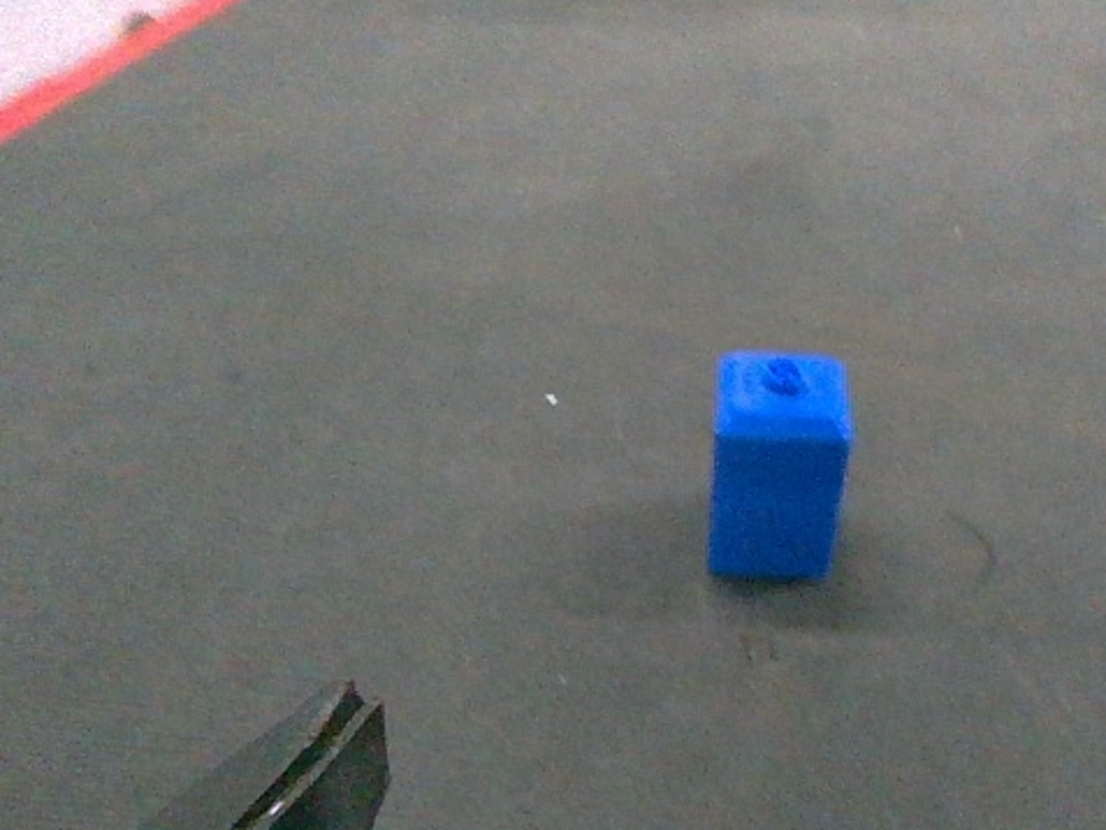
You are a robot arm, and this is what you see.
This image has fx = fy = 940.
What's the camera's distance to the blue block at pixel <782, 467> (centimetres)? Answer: Roughly 30.8 centimetres.
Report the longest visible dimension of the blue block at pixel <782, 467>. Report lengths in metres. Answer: 0.082 metres, roughly.
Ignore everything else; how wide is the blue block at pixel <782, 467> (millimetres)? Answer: It's about 44 millimetres across.
